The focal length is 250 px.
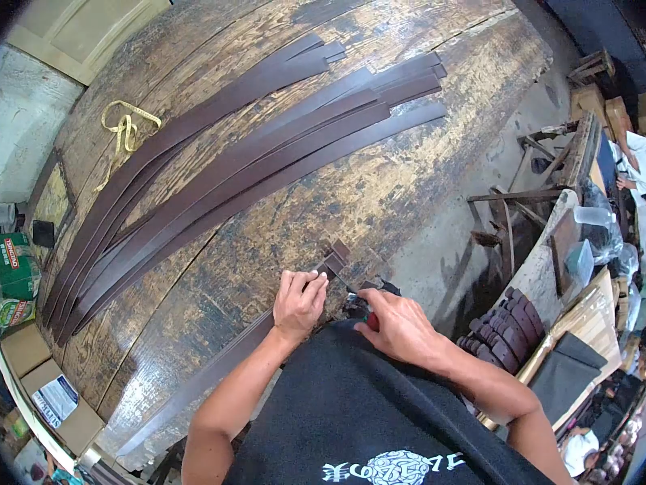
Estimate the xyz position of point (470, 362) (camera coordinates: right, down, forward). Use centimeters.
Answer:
(19.0, 15.5, 25.3)

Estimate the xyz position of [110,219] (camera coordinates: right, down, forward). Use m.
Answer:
(-0.469, -0.053, 0.398)

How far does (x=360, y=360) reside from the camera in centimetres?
31.3

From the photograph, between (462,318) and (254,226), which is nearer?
(254,226)

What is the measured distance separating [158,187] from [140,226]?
94 millimetres

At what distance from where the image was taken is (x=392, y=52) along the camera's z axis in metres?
0.433

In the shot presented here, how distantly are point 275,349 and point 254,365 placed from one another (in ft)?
0.152

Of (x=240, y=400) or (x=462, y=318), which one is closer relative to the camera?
(x=240, y=400)

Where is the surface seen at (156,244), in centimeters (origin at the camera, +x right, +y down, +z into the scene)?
(-34.4, 0.2, 42.9)

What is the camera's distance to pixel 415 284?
1.316 metres

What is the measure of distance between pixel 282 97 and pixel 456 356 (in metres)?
0.525

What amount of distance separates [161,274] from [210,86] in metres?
0.406

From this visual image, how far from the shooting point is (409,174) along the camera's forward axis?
46.9 cm

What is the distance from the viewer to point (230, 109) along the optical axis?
0.418 meters

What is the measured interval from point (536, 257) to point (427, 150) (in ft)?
1.734

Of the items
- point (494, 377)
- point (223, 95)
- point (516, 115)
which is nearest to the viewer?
point (494, 377)

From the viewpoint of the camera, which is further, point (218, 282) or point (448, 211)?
point (448, 211)

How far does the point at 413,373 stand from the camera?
27.0cm

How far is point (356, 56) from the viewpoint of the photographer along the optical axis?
1.403 ft

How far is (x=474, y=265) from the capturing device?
1.321 m

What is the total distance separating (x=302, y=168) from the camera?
447mm

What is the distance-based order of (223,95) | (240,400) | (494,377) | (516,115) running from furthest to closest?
1. (516,115)
2. (223,95)
3. (240,400)
4. (494,377)

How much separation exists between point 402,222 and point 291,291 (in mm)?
256
